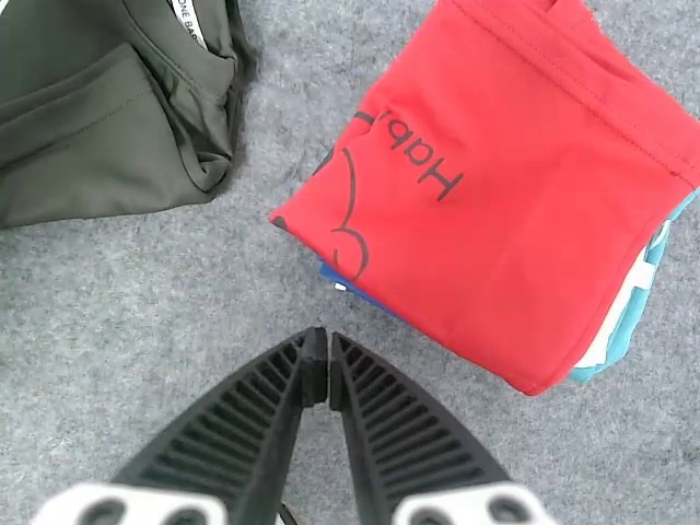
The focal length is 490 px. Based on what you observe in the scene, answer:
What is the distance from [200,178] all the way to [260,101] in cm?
5.5

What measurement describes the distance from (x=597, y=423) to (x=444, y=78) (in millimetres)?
226

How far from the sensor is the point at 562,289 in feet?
0.696

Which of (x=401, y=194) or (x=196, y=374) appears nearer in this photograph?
(x=401, y=194)

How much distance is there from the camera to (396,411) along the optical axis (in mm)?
106

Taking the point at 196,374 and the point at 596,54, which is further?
the point at 196,374

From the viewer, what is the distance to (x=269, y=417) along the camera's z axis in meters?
0.101

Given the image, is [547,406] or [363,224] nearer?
[363,224]

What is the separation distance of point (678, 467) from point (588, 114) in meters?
0.236

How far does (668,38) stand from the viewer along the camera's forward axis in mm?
316

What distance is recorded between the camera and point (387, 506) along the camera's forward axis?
78 millimetres

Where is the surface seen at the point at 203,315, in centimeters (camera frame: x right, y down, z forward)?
(-8.6, 2.9, 27.1)

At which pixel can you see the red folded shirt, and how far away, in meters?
(513, 219), 0.224 meters

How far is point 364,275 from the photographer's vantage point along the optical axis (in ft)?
0.721

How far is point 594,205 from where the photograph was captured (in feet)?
0.732

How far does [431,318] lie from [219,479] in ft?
0.468

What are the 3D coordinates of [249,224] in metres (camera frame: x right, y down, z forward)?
(-0.062, -0.021, 0.275)

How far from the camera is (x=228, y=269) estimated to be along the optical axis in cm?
27.3
